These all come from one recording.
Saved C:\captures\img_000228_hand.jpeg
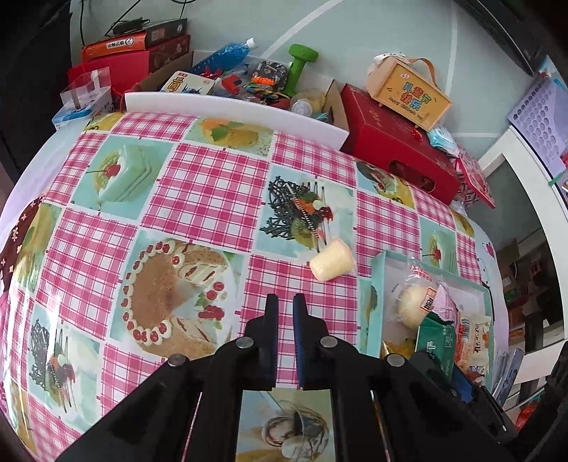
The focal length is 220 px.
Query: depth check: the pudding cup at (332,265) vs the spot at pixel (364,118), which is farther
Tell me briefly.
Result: My answer is the spot at pixel (364,118).
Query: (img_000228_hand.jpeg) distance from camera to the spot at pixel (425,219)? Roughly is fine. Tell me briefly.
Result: Around 12 inches.
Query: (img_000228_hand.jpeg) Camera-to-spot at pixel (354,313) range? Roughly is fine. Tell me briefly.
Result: Roughly 9 inches.
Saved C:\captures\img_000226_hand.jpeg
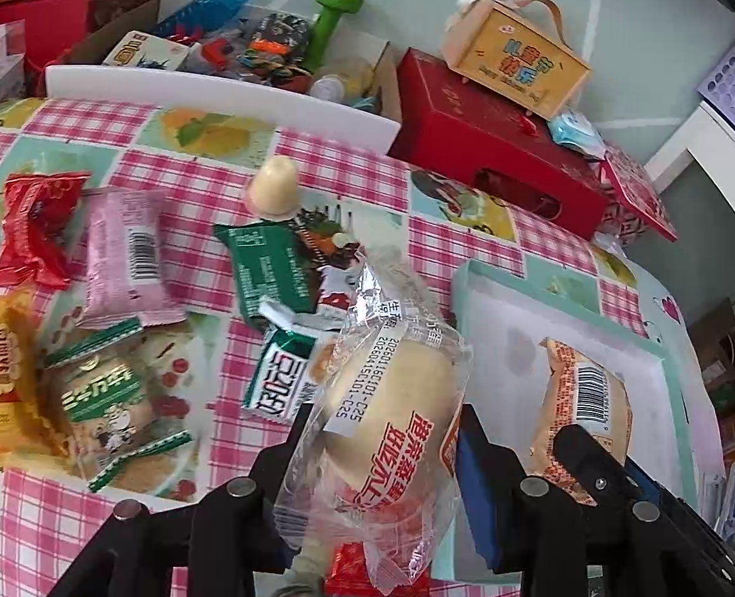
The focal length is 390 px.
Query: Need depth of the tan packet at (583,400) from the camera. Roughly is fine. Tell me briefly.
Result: Roughly 6 inches from the viewpoint.
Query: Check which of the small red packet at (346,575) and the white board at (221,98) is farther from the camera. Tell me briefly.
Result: The more distant is the white board.
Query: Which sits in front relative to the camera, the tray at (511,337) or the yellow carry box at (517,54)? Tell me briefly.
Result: It looks like the tray is nearer.
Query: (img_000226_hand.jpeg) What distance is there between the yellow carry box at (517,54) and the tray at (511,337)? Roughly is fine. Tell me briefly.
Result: Straight line: 18 inches.
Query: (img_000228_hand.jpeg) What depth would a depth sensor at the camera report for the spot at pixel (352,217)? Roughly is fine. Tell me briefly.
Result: The depth is 11 inches.
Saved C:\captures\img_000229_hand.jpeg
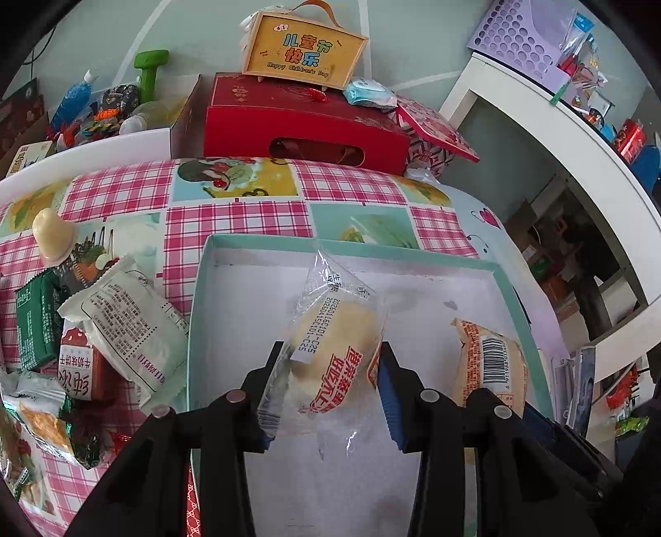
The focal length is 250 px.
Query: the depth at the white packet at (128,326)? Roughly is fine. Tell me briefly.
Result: 4 inches or so.
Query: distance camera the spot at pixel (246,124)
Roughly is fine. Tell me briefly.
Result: Close to 11 inches.
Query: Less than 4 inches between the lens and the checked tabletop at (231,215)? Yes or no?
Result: no
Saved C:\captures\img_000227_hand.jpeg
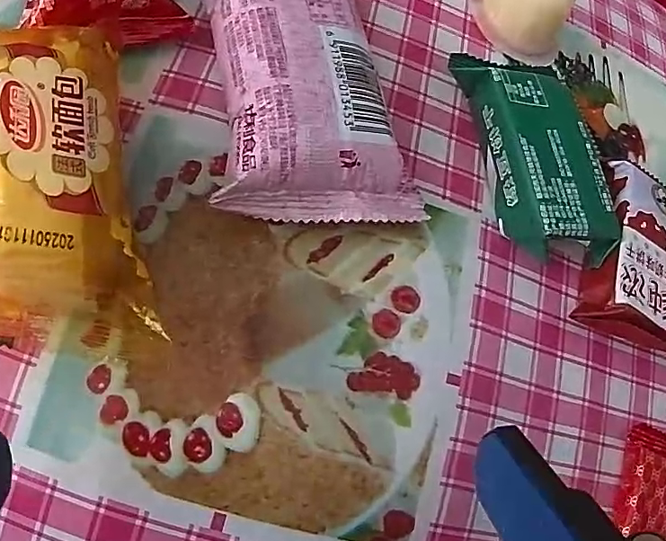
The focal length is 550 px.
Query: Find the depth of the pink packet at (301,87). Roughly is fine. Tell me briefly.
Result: Approximately 6 inches.
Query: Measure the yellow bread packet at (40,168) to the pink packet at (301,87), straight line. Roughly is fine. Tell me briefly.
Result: Roughly 3 inches.
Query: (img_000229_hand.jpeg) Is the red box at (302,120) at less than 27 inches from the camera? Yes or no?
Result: yes
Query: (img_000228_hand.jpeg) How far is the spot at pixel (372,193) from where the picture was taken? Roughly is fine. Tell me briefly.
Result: 12 inches, roughly.
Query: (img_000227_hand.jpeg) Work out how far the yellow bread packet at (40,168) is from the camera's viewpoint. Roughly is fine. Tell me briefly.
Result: It's about 4 inches away.
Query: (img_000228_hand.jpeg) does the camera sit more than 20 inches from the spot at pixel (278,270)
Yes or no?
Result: no
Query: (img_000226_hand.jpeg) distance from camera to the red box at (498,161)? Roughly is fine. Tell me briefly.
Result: Its depth is about 18 inches.
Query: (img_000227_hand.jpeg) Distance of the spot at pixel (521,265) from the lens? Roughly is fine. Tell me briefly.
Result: The depth is 8 inches.
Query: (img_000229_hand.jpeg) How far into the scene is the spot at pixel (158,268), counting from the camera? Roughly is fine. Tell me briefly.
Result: The spot at pixel (158,268) sits about 6 inches away.
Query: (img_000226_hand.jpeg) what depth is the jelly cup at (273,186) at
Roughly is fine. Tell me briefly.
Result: Its depth is about 10 inches.
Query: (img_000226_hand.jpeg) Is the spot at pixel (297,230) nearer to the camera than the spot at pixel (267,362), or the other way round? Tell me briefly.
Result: It looks like the spot at pixel (267,362) is nearer.
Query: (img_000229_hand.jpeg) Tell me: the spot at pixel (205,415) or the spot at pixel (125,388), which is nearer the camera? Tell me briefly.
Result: Closer: the spot at pixel (205,415)
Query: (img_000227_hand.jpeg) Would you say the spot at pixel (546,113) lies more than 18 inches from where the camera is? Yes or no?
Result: no
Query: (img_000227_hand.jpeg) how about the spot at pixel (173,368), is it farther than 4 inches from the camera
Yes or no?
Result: yes
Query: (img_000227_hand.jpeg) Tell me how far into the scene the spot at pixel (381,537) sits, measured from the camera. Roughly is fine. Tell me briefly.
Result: 6 inches from the camera.
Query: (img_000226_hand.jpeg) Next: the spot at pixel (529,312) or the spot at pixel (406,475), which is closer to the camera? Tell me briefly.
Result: Looks like the spot at pixel (406,475).
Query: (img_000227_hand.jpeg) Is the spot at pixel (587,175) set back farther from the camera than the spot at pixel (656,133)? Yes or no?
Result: no
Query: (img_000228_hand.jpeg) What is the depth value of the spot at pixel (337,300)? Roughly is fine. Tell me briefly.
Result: Maybe 9 inches.
